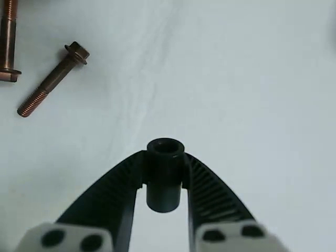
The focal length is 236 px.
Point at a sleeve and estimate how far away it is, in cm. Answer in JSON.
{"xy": [164, 176], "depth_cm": 12.6}
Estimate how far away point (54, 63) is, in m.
0.19
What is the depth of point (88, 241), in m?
0.07
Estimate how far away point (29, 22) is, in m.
0.18
